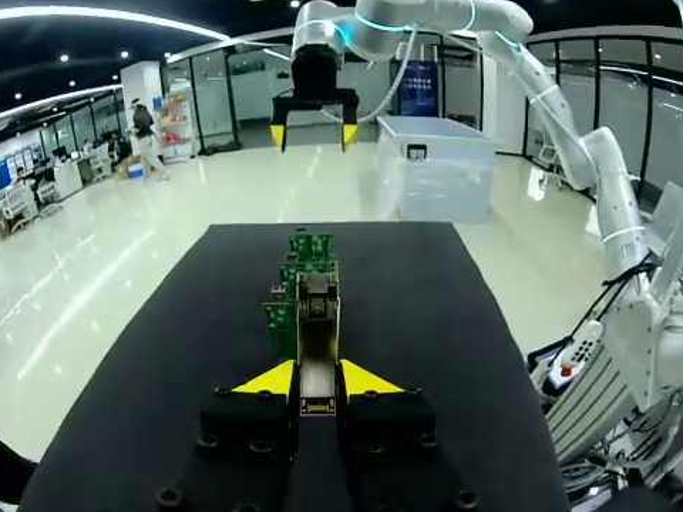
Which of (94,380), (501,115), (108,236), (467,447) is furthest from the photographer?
(501,115)

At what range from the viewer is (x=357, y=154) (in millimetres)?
4672

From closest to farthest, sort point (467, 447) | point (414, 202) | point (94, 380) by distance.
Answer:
point (467, 447), point (94, 380), point (414, 202)

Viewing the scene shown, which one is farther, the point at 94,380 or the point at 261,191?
the point at 261,191

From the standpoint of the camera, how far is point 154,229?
275.7 centimetres

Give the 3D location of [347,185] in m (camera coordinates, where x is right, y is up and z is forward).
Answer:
(0.079, 0.837, 3.500)

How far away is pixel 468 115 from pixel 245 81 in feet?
14.128

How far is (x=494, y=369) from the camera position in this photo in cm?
38.0

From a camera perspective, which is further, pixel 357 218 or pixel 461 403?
pixel 357 218

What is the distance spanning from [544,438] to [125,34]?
5.851m

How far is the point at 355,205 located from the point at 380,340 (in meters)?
2.605

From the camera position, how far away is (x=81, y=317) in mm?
1554

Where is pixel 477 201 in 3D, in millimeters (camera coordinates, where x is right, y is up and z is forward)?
(1219, 483, 2457)

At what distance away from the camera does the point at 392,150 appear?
8.428ft

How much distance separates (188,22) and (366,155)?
3.730 meters

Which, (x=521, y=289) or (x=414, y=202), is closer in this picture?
(x=521, y=289)

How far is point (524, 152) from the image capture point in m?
4.738

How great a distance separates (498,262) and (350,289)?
6.235 ft

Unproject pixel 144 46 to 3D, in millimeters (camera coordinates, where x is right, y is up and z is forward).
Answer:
(-3589, 3896, 3600)

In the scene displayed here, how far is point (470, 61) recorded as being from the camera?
430.6 centimetres

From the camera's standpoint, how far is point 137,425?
0.943 feet

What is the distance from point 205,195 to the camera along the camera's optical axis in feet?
11.385

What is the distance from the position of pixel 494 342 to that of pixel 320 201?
2803mm
